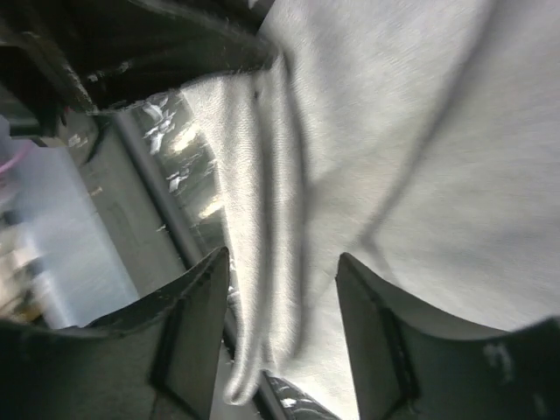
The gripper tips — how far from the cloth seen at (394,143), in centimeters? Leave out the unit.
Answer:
7.1
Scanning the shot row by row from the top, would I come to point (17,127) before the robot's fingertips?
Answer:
yes
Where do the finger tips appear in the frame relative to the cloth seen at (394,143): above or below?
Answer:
below
